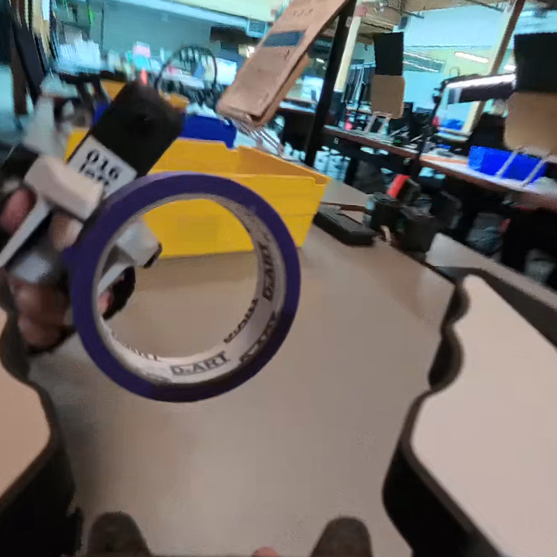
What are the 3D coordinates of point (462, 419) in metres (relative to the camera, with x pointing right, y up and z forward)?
(0.030, -0.024, 0.081)

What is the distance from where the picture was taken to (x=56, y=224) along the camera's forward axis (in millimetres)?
198

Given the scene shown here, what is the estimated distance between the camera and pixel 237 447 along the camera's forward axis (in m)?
0.274

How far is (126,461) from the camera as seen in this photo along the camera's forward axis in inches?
9.52

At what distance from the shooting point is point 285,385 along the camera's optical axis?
0.345 m

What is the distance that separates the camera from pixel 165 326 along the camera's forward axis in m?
0.379

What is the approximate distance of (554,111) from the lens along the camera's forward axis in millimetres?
1893

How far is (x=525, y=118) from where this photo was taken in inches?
79.45

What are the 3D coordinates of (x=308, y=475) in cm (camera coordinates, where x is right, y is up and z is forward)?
(1.5, -11.6, 26.8)

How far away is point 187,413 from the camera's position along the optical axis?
28.9cm

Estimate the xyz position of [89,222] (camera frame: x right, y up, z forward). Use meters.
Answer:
(-0.071, 0.020, 0.160)

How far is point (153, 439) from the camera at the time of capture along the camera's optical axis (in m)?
0.262
